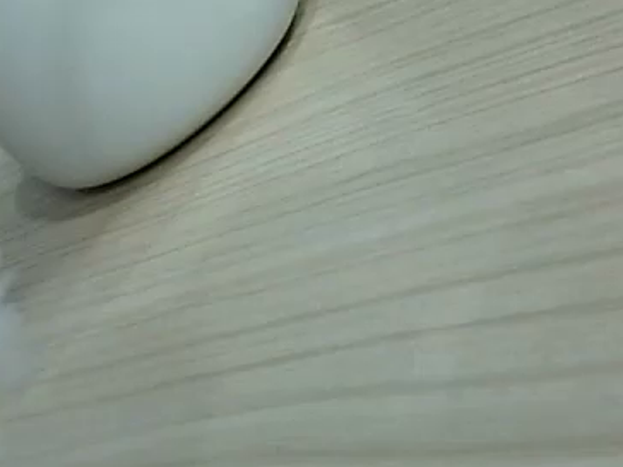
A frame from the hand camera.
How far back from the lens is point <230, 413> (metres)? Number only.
0.120

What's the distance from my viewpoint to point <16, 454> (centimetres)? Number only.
14.6

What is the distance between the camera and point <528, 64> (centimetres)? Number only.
13.3

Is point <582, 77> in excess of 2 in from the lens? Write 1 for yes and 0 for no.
1

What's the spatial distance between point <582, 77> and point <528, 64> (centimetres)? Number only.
1.1

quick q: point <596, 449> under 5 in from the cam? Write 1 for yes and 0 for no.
1

